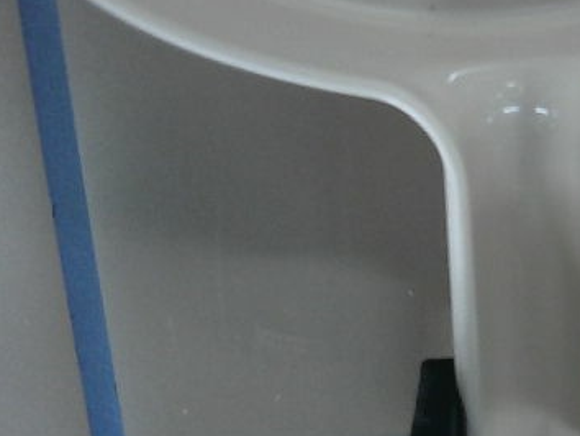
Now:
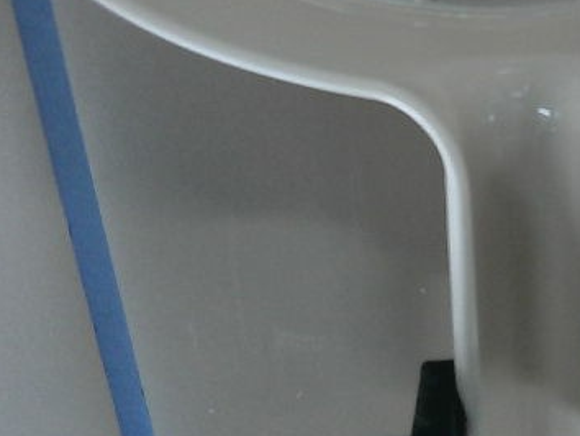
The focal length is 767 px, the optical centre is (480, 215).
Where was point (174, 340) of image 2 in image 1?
[152, 334]
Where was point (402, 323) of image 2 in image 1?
[388, 328]
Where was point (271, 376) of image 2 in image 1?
[249, 377]
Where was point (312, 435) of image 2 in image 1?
out of view
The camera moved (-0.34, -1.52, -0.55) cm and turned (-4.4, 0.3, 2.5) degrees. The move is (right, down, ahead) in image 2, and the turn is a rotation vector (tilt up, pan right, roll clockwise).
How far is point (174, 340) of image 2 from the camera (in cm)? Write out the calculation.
Same point in image 1: (152, 334)
Lens distortion: small
Without the rotation = (152, 334) rotated by (4.4, -0.3, -2.5) degrees = (155, 289)
Parallax in y = 289 − 340 = -51 px
Pixels from centre = 289 − 215 = 74 px
Depth = (focal length × move down − pixels from centre × move ahead) ÷ parallax = (767 × (-1.52) − 74 × (-0.55)) ÷ (-51) = (-1165.84 − (-40.7)) ÷ (-51) = -1125.14 ÷ (-51) = 22.1 cm
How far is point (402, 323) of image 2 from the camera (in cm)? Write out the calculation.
Same point in image 1: (388, 328)
Lens distortion: small
Without the rotation = (388, 328) rotated by (4.4, -0.3, -2.5) degrees = (388, 272)
Parallax in y = 272 − 323 = -51 px
Pixels from centre = 272 − 215 = 57 px
Depth = (focal length × move down − pixels from centre × move ahead) ÷ parallax = (767 × (-1.52) − 57 × (-0.55)) ÷ (-51) = (-1165.84 − (-31.35)) ÷ (-51) = -1134.49 ÷ (-51) = 22.2 cm
